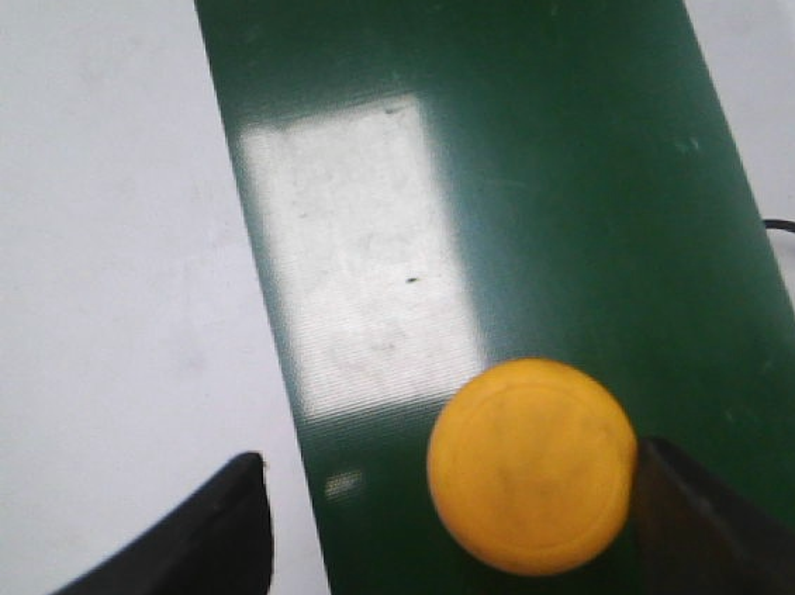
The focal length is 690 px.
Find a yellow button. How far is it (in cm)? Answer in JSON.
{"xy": [532, 449], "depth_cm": 12.0}
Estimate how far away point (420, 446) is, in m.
0.196
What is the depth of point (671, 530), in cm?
10.0
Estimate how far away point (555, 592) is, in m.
0.189
